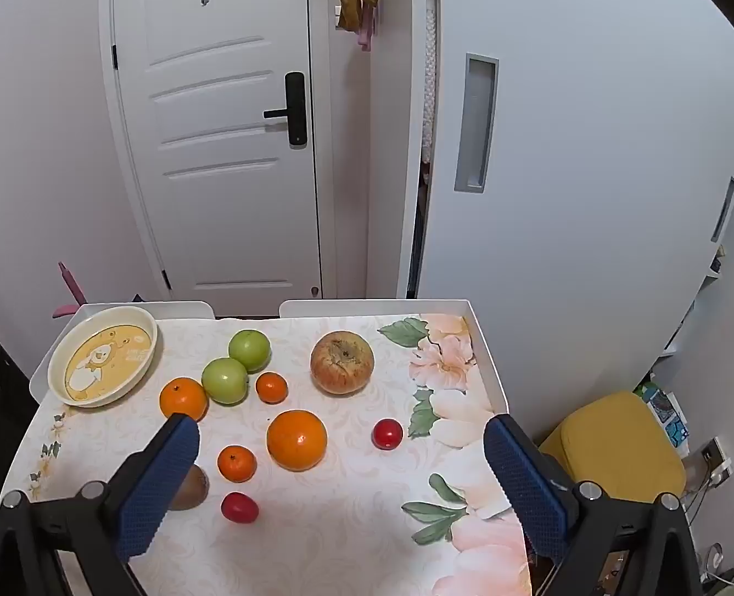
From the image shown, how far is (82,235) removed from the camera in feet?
2.76

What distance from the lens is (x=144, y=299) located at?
1.28 meters

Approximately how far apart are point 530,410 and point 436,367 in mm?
592

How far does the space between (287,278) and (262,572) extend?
130.9 cm

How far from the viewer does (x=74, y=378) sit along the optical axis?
0.34 metres

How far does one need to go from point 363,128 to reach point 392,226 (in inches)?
26.57

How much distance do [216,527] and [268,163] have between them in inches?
45.60

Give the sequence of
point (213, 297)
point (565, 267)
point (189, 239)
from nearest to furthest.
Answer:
point (565, 267) → point (189, 239) → point (213, 297)

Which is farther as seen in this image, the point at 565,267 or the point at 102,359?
the point at 565,267

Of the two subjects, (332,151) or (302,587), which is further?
(332,151)

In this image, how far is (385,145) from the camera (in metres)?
0.64

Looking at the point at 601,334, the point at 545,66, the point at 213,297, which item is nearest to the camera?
the point at 545,66

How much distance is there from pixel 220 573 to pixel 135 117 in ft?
4.60

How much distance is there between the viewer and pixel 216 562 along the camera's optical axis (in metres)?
0.21

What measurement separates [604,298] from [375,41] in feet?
2.43

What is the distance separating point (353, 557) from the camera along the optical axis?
22.9 centimetres

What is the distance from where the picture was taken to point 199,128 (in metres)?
1.01

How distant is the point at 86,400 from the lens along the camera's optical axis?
0.29 metres

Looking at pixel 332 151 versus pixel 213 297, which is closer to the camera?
pixel 332 151

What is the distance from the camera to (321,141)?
3.575ft

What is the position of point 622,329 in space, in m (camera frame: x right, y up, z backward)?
(0.634, -0.063, -0.654)

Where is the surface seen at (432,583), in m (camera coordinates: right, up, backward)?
(0.063, -0.241, -0.207)

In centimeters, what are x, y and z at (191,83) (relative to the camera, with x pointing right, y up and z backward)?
(-59.6, 77.8, -89.6)
